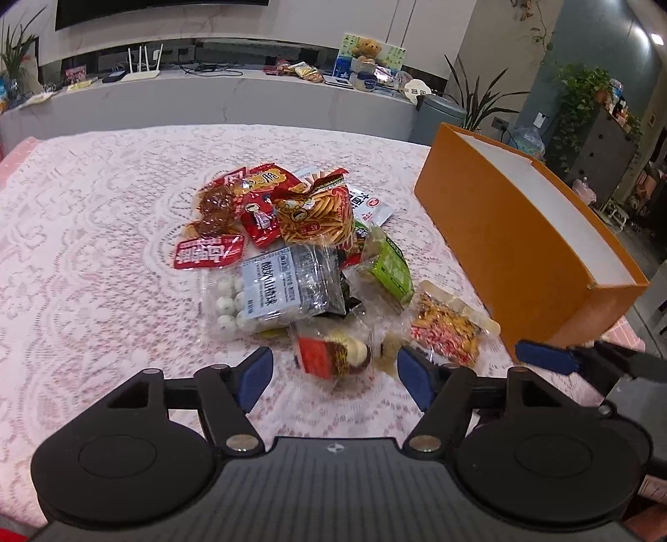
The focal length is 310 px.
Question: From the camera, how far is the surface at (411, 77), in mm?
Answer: 1478

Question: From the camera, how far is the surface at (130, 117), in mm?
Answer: 1119

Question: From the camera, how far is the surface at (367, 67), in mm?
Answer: 1364

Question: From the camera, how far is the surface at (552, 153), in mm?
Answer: 1999

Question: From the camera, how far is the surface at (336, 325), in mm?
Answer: 199

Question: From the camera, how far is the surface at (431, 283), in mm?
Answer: 290

